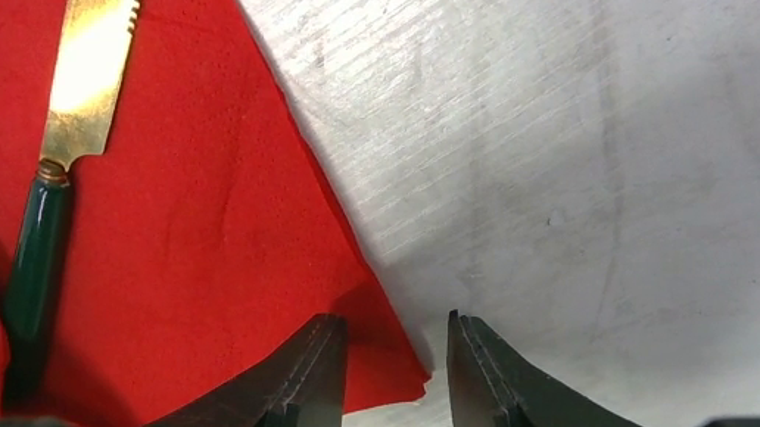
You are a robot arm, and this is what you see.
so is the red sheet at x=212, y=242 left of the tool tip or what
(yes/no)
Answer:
yes
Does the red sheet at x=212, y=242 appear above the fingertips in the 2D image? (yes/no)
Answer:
yes
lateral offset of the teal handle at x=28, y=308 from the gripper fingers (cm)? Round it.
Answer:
10 cm left
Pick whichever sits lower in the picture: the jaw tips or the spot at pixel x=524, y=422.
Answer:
the spot at pixel x=524, y=422
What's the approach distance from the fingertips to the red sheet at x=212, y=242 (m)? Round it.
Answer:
roughly 0.02 m
